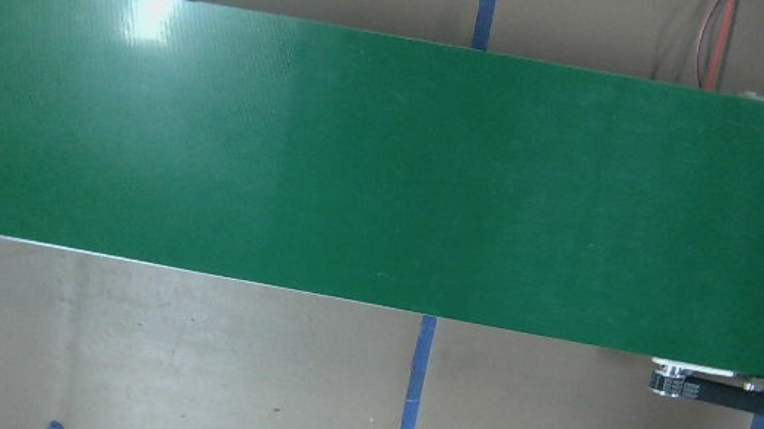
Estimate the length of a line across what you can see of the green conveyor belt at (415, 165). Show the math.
Physical size ≈ 14.5 cm
Endpoints: (390, 305), (437, 45)
Size in the image = sqrt((437 - 390)^2 + (305 - 45)^2) = 264 px
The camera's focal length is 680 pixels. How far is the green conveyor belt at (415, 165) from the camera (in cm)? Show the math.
Depth = focal length * physical size / size in the image = 680 * 14.5 / 264 = 37.3 cm
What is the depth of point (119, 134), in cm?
38.2
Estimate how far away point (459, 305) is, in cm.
38.9
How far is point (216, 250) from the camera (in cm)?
39.0
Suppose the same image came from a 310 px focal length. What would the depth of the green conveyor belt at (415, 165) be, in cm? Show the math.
Depth = focal length * physical size / size in the image = 310 * 14.5 / 264 = 17.0 cm
